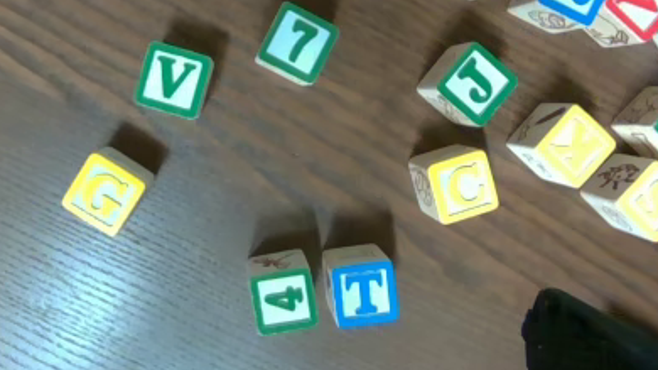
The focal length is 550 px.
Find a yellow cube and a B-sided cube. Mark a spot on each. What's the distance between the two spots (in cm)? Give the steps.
Yellow cube: pixel (110, 183), depth ≈ 25.7 cm
B-sided cube: pixel (468, 85), depth ≈ 26.0 cm
Difference across the image ≈ 17.5 cm
Depth difference = 26.0 − 25.7 = 0.3 cm
Straight-line distance = √(difference across the image² + depth difference²) = √(17.5² + 0.3²) = 17.5 cm
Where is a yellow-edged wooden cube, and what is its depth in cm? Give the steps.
Pixel: (560, 142)
Edges: (535, 173), (587, 115)
Apparent span = √((587 − 535)² + (173 − 115)²) = 78 px
True span ≈ 3.8 cm
Distance = focal length × true span ÷ apparent span = 550 × 3.8 ÷ 78 = 26.8 cm
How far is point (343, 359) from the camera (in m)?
0.30
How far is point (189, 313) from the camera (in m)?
0.29
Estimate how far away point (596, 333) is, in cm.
7.7
